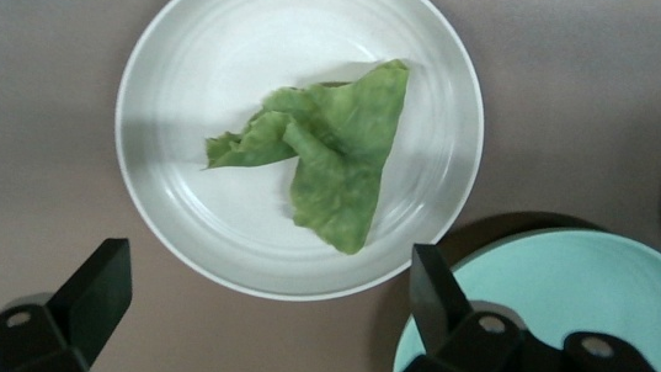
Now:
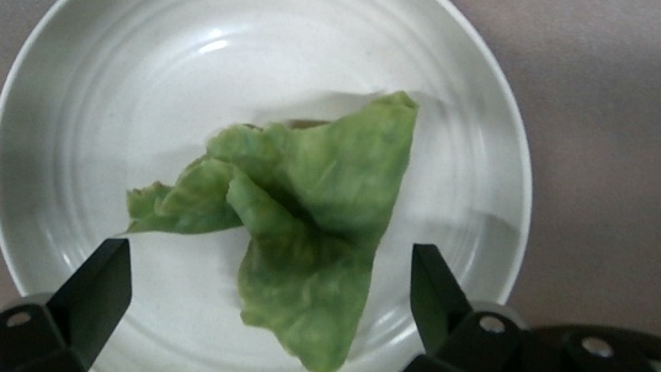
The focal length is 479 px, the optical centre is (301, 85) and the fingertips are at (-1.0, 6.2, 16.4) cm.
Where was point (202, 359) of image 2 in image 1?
[263, 253]
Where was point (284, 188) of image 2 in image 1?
[319, 129]
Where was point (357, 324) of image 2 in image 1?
[372, 218]
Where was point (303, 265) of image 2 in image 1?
[336, 179]
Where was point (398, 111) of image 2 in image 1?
[396, 72]
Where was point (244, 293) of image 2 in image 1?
[294, 203]
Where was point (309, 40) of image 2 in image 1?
[331, 26]
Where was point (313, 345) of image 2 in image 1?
[343, 233]
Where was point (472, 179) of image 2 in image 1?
[445, 117]
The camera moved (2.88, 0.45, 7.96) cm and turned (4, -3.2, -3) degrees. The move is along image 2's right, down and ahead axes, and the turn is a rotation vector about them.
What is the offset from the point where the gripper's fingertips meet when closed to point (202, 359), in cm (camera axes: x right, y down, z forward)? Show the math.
Same point in image 1: (263, 253)
Lens distortion: small
Corrected for the turn = (263, 253) rotated by (-4, 3.2, 3) degrees = (279, 289)
Shift in x = 279 − 202 = 77 px
Pixels from centre = 279 − 301 = -22 px
Depth = (focal length × move right − pixels from centre × move ahead) / shift = (479 × 2.88 − (-22) × 7.96) / 77 = (1379.52 − (-175.12)) / 77 = 1554.64 / 77 = 20.2 cm
Right of the camera = (x − centre x) × depth / focal length = (202 − 301) × 20.2 / 479 = -4.2 cm
Down from the camera = (y − centre y) × depth / focal length = (359 − 85) × 20.2 / 479 = 11.6 cm
Offset = (right, down, depth) − fingertips = (-4.2, 11.6, 20.2) − (-1.0, 6.2, 16.4) = (-3.2, 5.4, 3.8) cm
Between the fingers? no
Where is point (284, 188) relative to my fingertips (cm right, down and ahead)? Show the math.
Same point in image 1: (319, 129)
Lens distortion: small
Corrected for the turn = (319, 129) rotated by (-4, 3.2, 3) degrees = (343, 165)
Shift in x = 343 − 284 = 59 px
Pixels from centre = 343 − 301 = 42 px
Depth = (focal length × move right − pixels from centre × move ahead) / shift = (479 × 2.88 − 42 × 7.96) / 59 = (1379.52 − 334.32) / 59 = 1045.2 / 59 = 17.7 cm
Right of the camera = (x − centre x) × depth / focal length = (284 − 301) × 17.7 / 479 = -0.6 cm
Down from the camera = (y − centre y) × depth / focal length = (188 − 85) × 17.7 / 479 = 3.8 cm
Offset = (right, down, depth) − fingertips = (-0.6, 3.8, 17.7) − (-1.0, 6.2, 16.4) = (0.4, -2.4, 1.3) cm
Between the fingers? no
